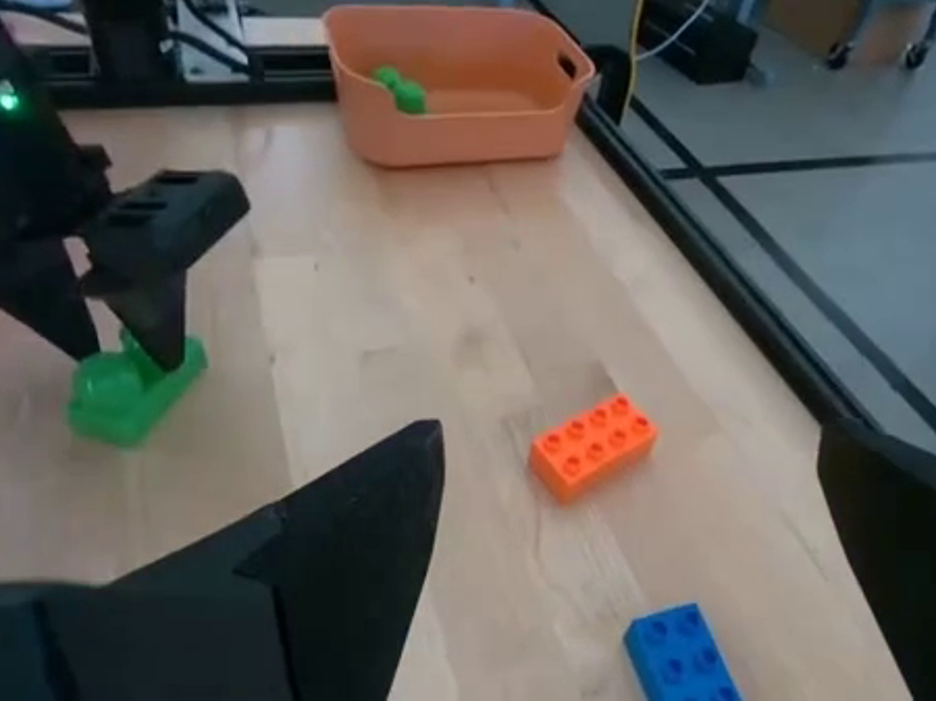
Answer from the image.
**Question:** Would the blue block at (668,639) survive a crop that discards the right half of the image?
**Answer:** No

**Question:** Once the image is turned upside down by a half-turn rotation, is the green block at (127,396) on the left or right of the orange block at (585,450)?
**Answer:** Right

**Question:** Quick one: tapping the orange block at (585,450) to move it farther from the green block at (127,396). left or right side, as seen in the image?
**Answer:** Left

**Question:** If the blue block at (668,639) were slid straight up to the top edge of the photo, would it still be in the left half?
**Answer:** No

